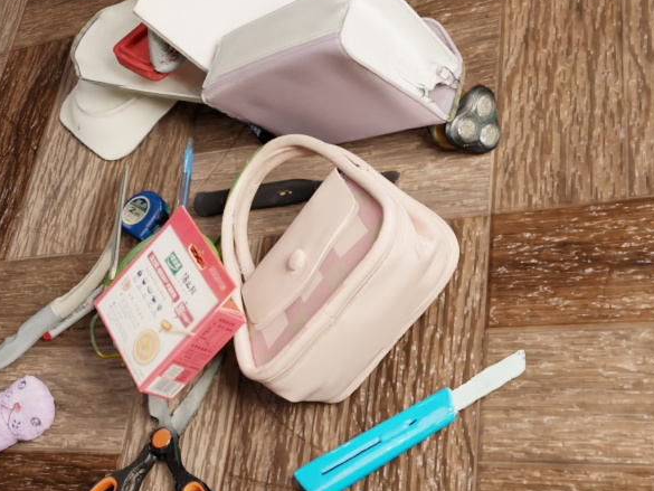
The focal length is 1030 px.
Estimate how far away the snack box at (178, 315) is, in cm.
89.1
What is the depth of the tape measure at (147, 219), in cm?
108.4
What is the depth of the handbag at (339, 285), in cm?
89.0
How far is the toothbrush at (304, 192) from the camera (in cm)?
100.0
